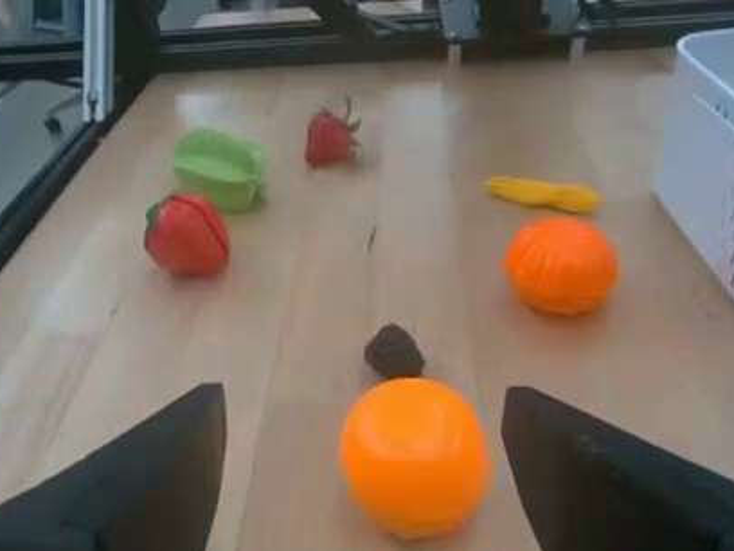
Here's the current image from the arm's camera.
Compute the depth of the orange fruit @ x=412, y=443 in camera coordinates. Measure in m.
0.190 m.
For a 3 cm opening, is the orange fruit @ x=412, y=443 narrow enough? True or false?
False.
